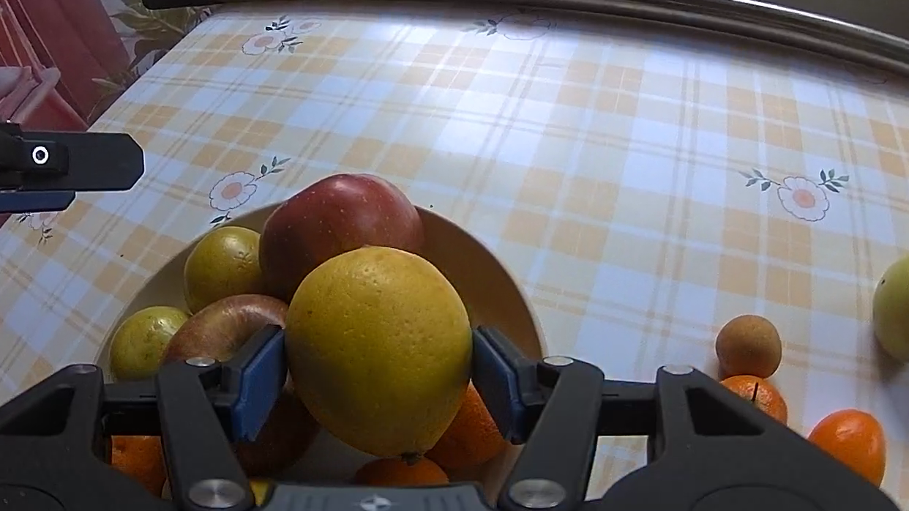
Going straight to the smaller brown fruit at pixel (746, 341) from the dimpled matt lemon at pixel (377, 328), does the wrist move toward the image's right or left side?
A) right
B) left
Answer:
A
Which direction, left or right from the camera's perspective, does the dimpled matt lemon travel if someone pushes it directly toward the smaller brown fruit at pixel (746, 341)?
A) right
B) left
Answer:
A
